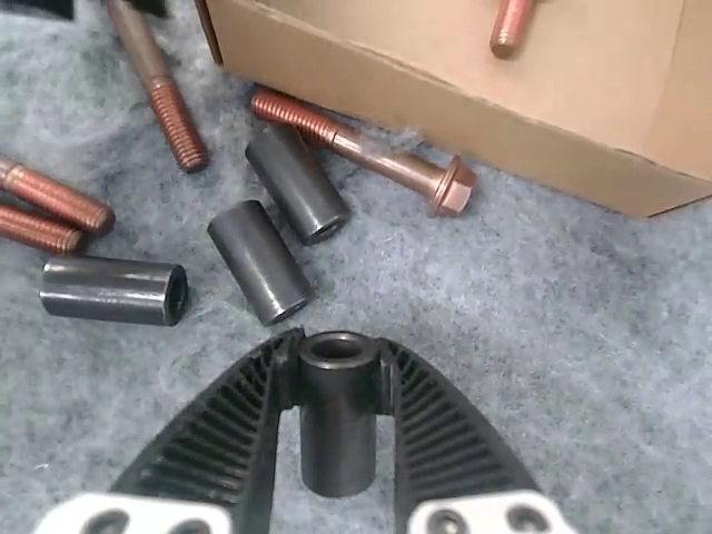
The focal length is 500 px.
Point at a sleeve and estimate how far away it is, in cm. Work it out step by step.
Location: (335, 434)
Edges: (345, 332), (345, 496)
Span in the image = 496 − 332 = 164 px
Physical span ≈ 3.9 cm
Depth = focal length × physical span / span in the image = 500 × 3.9 / 164 = 11.9 cm
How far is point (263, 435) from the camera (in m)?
0.09
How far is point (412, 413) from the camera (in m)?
0.10
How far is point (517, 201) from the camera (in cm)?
16.8
